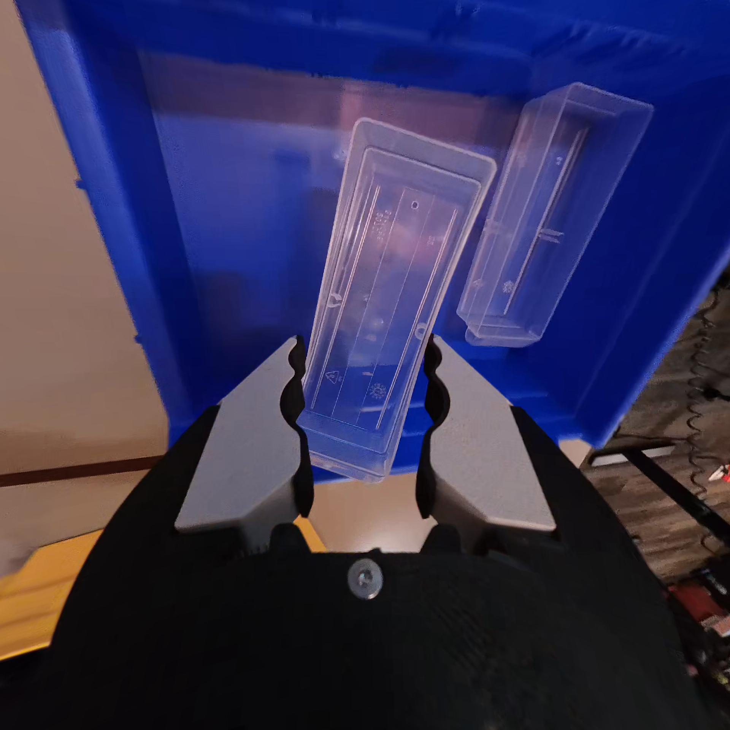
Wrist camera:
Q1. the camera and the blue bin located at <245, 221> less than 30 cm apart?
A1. Yep.

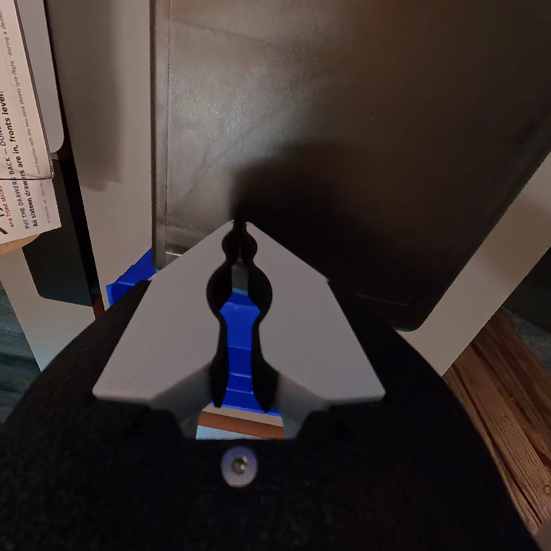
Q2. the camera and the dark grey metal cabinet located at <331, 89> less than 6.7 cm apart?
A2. Nope.

